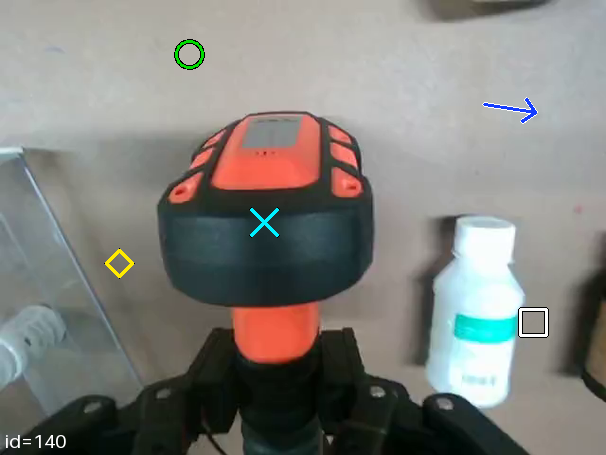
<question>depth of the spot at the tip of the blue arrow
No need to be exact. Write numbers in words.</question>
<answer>Twenty centimetres.</answer>
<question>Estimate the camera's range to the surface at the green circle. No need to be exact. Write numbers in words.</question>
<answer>Nineteen centimetres.</answer>
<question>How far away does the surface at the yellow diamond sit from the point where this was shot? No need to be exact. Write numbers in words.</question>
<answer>Twenty-three centimetres.</answer>
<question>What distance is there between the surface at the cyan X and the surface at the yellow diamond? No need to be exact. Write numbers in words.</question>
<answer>Eighteen centimetres.</answer>
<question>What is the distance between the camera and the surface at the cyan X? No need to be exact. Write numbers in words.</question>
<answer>Eight centimetres.</answer>
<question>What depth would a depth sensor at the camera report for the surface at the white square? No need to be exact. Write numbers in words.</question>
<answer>Twenty-three centimetres.</answer>
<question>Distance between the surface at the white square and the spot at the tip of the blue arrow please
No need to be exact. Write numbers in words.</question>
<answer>Thirteen centimetres.</answer>
